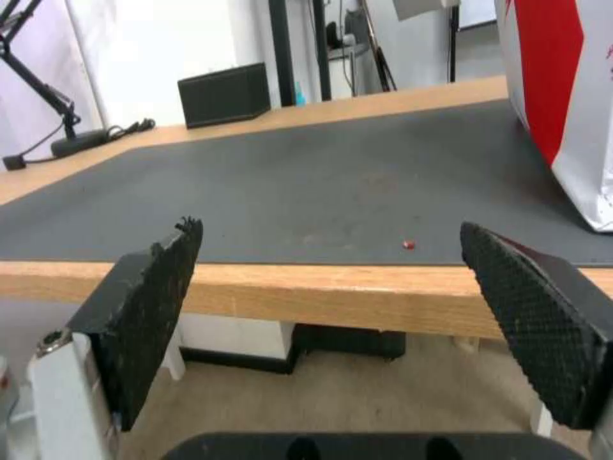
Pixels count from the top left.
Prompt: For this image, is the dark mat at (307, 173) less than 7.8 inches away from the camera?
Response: no

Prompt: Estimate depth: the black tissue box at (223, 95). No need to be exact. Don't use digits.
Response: thirty-two inches

